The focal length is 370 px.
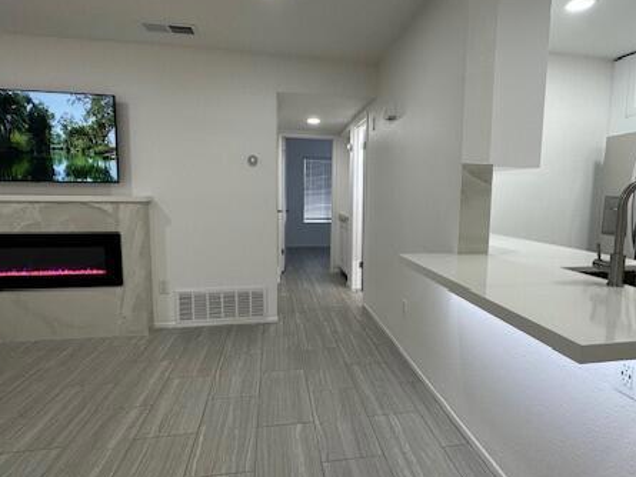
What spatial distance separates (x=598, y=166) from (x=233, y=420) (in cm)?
344

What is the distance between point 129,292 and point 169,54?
6.64 ft

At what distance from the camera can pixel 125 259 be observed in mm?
3189

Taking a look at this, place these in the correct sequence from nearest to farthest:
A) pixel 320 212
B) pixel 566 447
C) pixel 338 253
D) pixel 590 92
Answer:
pixel 566 447
pixel 590 92
pixel 338 253
pixel 320 212

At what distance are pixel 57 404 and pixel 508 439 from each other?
2398mm

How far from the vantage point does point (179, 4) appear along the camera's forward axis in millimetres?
2458

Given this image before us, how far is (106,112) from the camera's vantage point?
3150 mm

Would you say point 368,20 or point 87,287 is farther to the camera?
point 87,287

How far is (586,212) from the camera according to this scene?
306 centimetres

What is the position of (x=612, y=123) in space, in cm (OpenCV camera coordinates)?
(253, -98, 298)

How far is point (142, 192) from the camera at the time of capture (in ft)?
10.9

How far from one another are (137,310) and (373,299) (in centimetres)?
208

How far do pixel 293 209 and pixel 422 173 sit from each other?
563 centimetres

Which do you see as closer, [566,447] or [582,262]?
[566,447]

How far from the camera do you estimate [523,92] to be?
188cm

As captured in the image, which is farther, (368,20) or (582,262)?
(368,20)

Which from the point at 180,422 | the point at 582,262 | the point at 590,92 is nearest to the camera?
the point at 582,262

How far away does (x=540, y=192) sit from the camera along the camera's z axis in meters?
3.00

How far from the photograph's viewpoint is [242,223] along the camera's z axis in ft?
11.4

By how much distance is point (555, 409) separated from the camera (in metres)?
1.32

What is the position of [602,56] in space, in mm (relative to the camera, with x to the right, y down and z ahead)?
(2385, -1525, 2911)

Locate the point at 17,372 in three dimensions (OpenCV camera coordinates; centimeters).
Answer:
(-198, 88, 263)

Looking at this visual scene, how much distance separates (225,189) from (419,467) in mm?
2626
